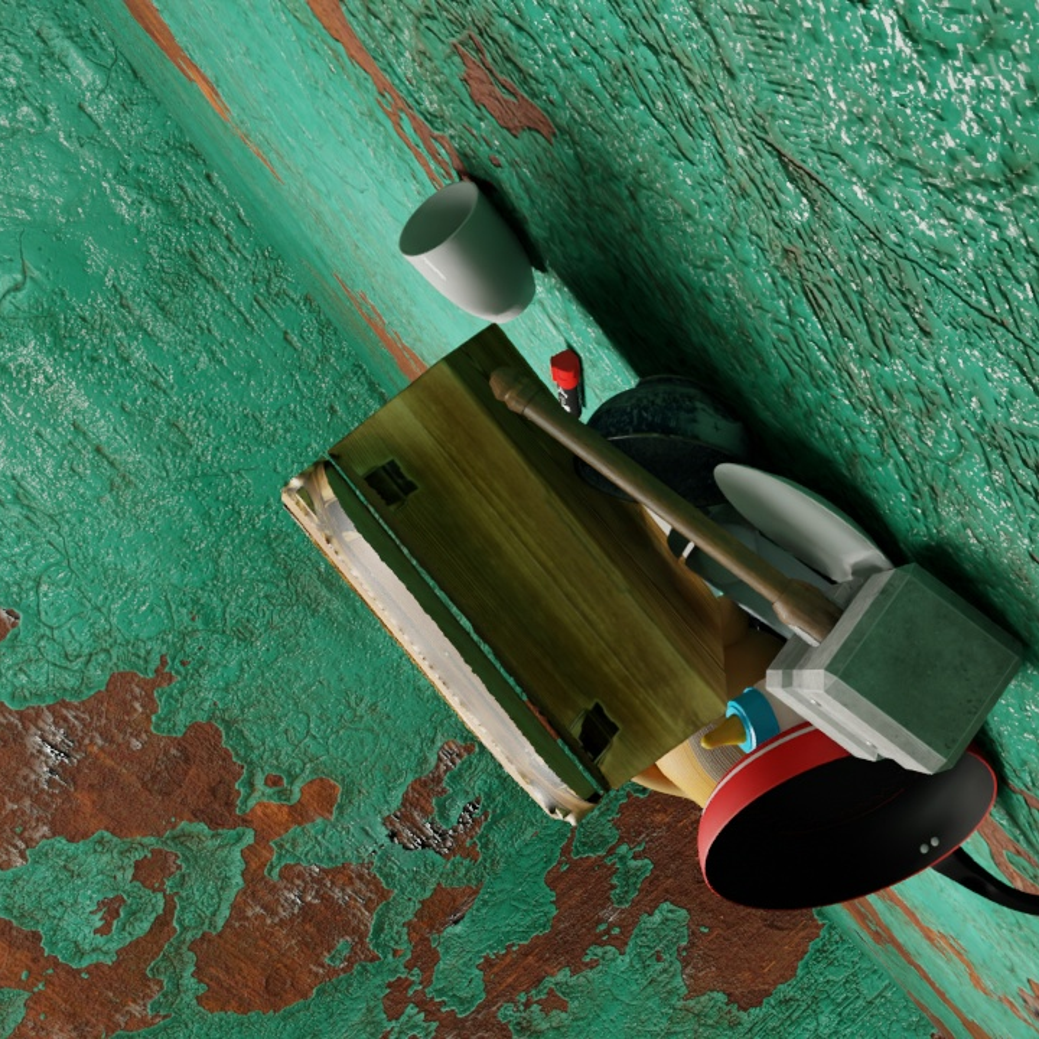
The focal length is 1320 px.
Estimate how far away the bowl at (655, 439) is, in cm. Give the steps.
Endpoints: (575, 463), (746, 462)
True span ≈ 10.7 cm
Span in the image = sqrt((746 - 575)^2 + (463 - 462)^2) = 171 px
Distance from the camera = focal length * true span / span in the image = 1320 * 10.7 / 171 = 82.6 cm
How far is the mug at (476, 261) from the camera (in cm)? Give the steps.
Endpoints: (425, 200), (520, 314)
True span ≈ 10.9 cm
Span in the image = sqrt((520 - 425)^2 + (314 - 200)^2) = 148 px
Distance from the camera = focal length * true span / span in the image = 1320 * 10.9 / 148 = 97.2 cm
